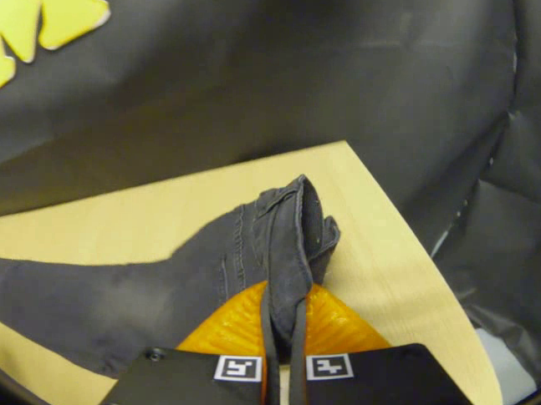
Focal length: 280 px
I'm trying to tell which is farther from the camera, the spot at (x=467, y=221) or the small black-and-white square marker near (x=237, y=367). the spot at (x=467, y=221)
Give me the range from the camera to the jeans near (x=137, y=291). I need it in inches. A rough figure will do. 11 inches
